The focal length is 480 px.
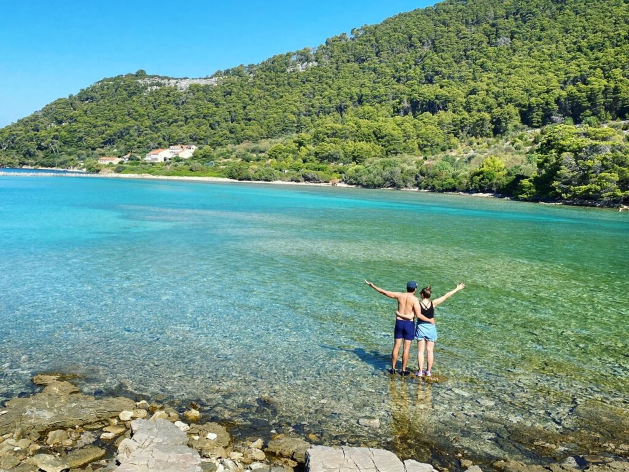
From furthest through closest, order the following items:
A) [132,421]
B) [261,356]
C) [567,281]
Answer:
[567,281] → [261,356] → [132,421]

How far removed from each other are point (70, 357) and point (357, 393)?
5851mm

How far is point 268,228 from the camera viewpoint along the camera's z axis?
33.3 m

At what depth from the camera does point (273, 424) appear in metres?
7.37

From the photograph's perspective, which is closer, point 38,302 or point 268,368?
point 268,368

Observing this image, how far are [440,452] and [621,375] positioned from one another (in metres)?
5.33

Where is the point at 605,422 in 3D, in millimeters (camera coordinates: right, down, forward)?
(4697, 3011, 7727)

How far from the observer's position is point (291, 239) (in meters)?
28.2

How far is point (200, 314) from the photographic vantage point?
1309 centimetres

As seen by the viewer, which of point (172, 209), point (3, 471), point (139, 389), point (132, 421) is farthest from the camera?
point (172, 209)

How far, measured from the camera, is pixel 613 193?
191 feet

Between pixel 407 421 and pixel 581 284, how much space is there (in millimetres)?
13803

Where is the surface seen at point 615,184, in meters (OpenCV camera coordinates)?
(36.61, -6.24, 58.25)

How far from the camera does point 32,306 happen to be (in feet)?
43.1

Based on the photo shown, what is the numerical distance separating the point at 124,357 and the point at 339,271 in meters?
10.6

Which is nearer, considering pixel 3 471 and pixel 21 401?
pixel 3 471

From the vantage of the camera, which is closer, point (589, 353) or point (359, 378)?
point (359, 378)

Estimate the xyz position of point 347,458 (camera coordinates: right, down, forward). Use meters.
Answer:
(0.42, 2.76, 5.95)

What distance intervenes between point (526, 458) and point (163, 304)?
409 inches

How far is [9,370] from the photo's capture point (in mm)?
8906

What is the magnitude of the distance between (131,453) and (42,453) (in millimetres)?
1211

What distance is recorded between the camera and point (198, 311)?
13359 millimetres

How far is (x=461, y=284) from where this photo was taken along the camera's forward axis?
8961 mm
